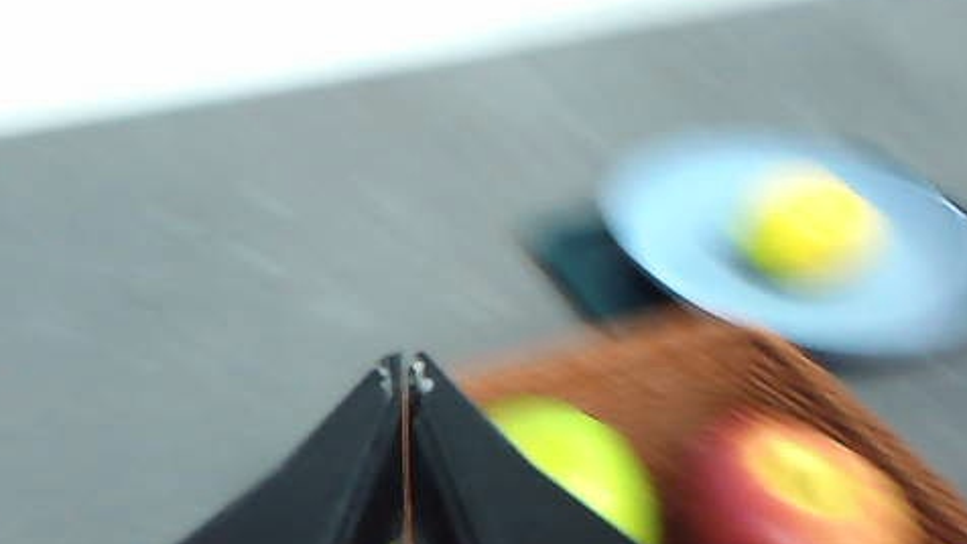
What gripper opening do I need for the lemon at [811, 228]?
Around 7.2 centimetres across.
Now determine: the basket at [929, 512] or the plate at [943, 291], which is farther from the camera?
The plate.
